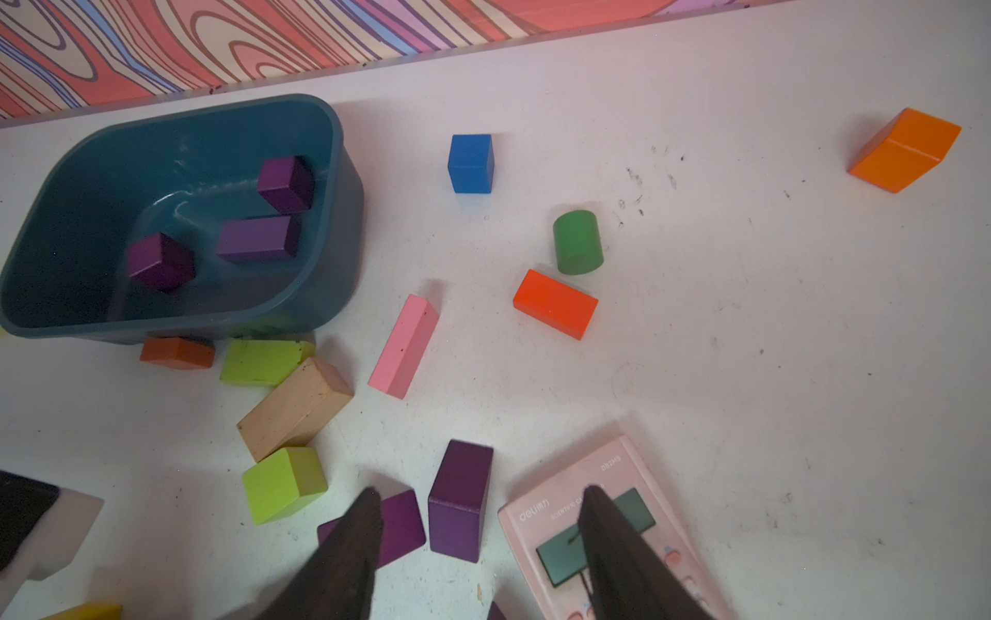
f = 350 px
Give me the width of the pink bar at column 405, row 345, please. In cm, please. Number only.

2.6

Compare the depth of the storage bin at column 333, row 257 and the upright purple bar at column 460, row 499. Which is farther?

storage bin

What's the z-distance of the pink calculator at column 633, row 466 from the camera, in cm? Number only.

18.9

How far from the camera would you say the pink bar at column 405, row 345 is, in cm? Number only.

22.1

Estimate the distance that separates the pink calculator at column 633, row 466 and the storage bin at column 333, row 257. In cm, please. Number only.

21.5

